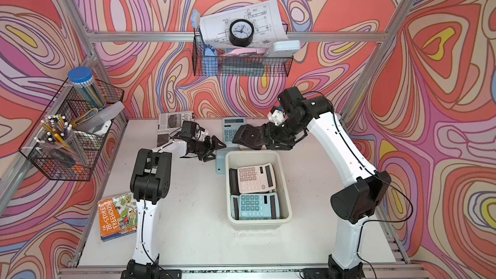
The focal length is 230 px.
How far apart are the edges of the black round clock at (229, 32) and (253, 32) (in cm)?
8.6
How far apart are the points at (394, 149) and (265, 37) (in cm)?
66.3
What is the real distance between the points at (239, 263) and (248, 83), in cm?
77.3
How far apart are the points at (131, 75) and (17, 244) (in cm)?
74.1
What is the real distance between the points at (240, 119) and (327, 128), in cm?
64.2
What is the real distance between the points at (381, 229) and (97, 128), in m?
1.08
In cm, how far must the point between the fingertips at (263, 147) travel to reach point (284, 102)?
19.5
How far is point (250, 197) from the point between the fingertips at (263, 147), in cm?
20.6
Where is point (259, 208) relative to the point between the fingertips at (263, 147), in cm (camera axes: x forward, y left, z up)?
2.9, 0.9, -22.4
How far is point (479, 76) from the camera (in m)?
0.59
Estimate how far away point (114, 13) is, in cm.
85.8
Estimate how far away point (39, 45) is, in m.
0.69
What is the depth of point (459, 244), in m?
0.65
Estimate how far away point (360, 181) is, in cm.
49.3
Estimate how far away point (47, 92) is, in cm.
72.2
